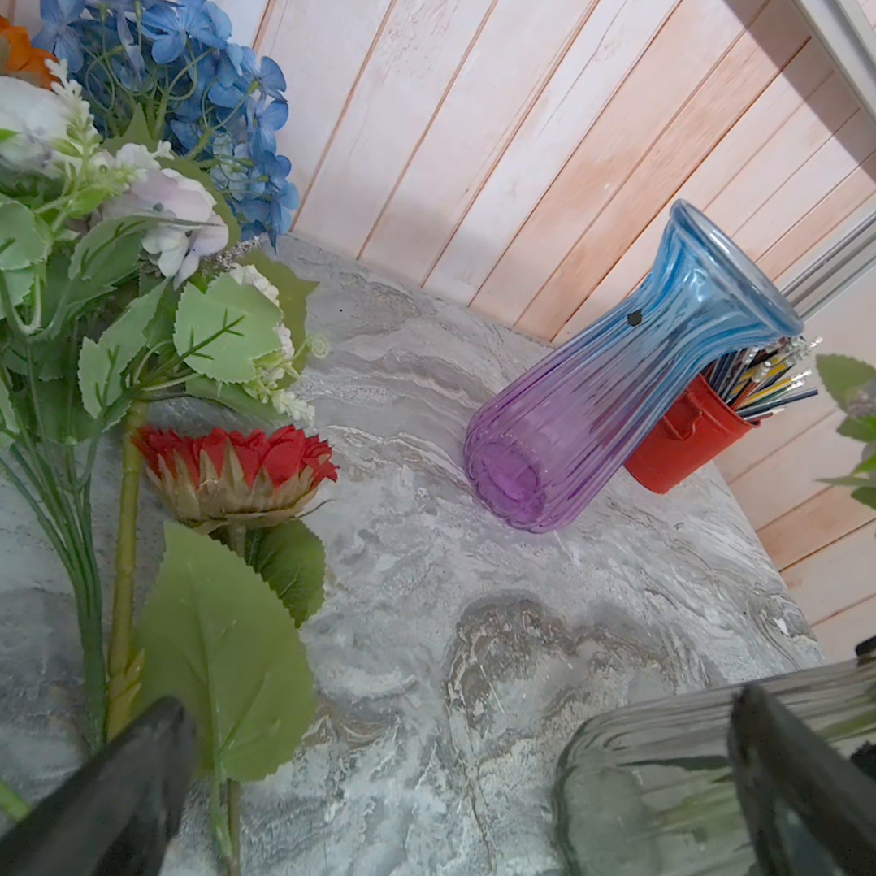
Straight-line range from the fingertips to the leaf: 16 cm.
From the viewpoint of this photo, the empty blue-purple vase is 35 cm away.
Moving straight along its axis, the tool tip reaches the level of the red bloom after 14 cm.
